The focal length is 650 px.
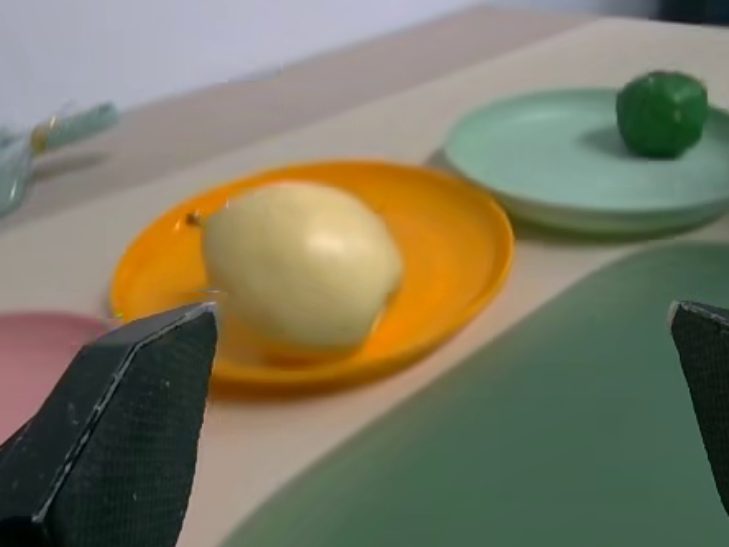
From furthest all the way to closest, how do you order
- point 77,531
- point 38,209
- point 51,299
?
point 38,209, point 51,299, point 77,531

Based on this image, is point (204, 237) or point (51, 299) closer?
point (204, 237)

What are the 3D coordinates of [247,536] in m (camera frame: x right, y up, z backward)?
(-0.037, -0.082, -0.204)

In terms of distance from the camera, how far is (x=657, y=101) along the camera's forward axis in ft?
1.289

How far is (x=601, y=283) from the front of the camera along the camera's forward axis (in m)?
0.299

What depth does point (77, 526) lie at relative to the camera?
0.061 m

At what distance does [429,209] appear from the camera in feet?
1.213

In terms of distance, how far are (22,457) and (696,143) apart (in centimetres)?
43.9

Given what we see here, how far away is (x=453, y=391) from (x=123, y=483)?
0.632 ft

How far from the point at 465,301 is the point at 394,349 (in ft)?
0.156

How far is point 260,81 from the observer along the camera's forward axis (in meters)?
0.677

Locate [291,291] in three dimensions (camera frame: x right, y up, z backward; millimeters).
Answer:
(-27, -7, -245)

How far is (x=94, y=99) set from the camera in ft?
2.001

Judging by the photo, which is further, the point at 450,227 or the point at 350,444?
the point at 450,227

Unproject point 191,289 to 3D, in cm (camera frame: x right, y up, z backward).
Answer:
(-8.6, -0.8, -32.5)

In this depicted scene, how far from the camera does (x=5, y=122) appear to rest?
0.569m

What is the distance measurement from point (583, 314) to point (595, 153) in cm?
17.7

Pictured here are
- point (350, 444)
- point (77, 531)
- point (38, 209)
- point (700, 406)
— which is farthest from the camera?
point (38, 209)

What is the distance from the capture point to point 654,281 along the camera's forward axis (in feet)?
0.971

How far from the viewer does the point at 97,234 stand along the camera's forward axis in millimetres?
405

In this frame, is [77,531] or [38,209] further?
[38,209]

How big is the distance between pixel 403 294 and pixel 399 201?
9.2 centimetres

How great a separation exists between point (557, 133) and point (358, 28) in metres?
0.415
